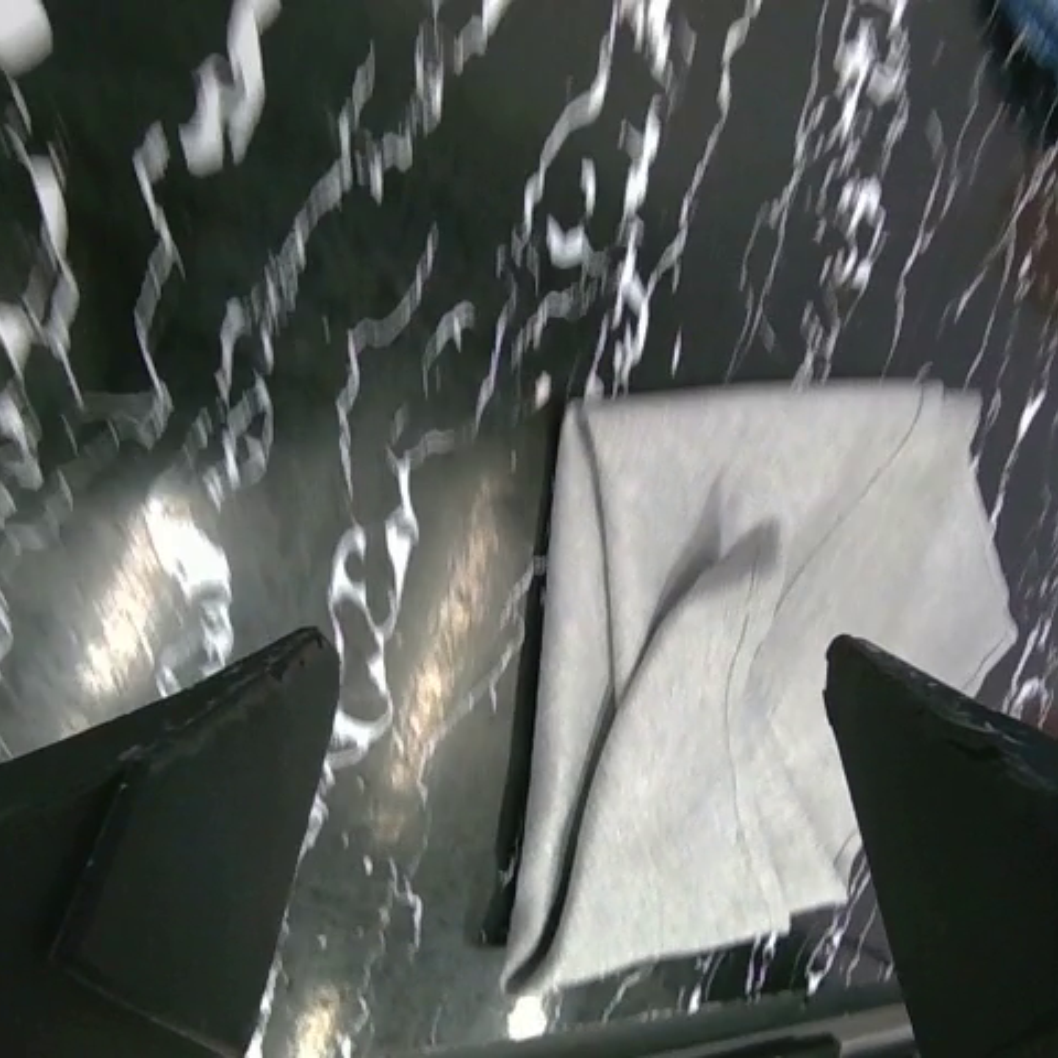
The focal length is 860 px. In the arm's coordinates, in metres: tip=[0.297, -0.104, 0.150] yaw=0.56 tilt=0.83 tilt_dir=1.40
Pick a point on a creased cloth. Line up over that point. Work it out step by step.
Creased cloth: at (739, 527)
Where the gripper would land: (317, 495)
Error right in the image ≈ 0.177 m
Error up in the image ≈ -0.036 m
Image right, in the arm's axes = (cos(yaw), sin(yaw)) = (cos(0.56), sin(0.56)) = (0.847, 0.531)
Image up, in the arm's axes = (-sin(yaw), cos(yaw)) = (-0.531, 0.847)
Move = error right * image right + error up * image up = 0.177 * (0.847, 0.531) + (-0.036) * (-0.531, 0.847) = (0.169, 0.063) m
New position = tip + move = (0.297, -0.104) + (0.169, 0.063) = (0.466, -0.041) m
Distance to move = sqrt(0.169^2 + 0.063^2) = 0.180 m
Lined up already (within 0.02 m)? 0.180 >= 0.02, so no
